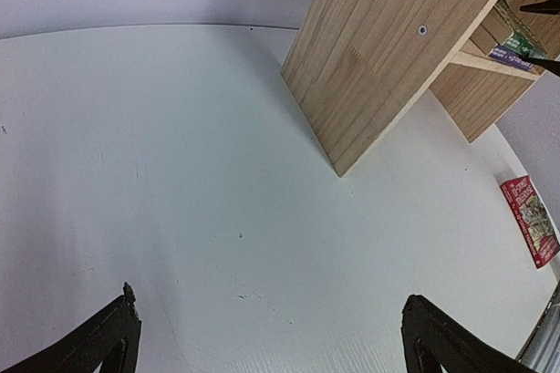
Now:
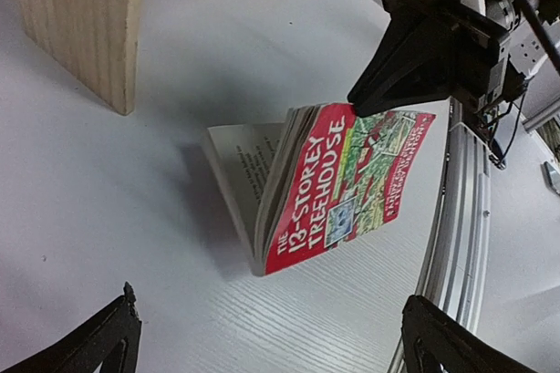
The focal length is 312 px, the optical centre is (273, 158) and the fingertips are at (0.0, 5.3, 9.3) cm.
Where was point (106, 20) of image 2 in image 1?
[377, 108]
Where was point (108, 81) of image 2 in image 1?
[345, 147]
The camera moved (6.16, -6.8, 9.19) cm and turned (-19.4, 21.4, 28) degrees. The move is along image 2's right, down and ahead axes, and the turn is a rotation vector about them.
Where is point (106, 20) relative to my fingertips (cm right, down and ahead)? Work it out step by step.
Same point in image 1: (377, 108)
Lens distortion: too large to triangulate
Depth ≈ 19.5 cm
Right of the camera ≈ -12.6 cm
Down from the camera ≈ -10.3 cm
From the fingertips = (right, down, depth) − fingertips = (-12.6, -10.3, 19.5) − (0.0, 5.3, 9.3) = (-12.6, -15.6, 10.2) cm
Between the fingers? no
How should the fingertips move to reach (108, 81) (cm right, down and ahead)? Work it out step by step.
Same point in image 1: (345, 147)
Lens distortion: too large to triangulate
Depth ≈ 25.3 cm
Right of the camera ≈ -15.2 cm
Down from the camera ≈ -7.0 cm
From the fingertips = (right, down, depth) − fingertips = (-15.2, -7.0, 25.3) − (0.0, 5.3, 9.3) = (-15.2, -12.3, 16.0) cm
Between the fingers? no
